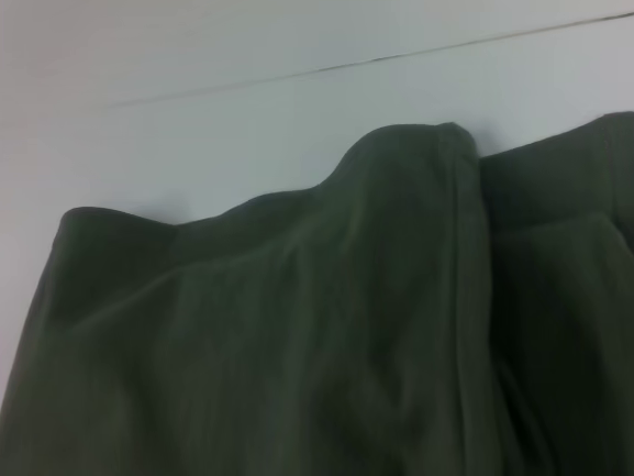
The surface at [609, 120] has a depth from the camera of 256 millimetres.
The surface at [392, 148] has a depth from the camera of 279 millimetres.
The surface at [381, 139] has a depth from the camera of 285 millimetres.
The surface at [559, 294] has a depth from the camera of 228 millimetres.
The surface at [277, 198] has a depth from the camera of 318 millimetres.
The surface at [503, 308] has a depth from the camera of 235 millimetres.
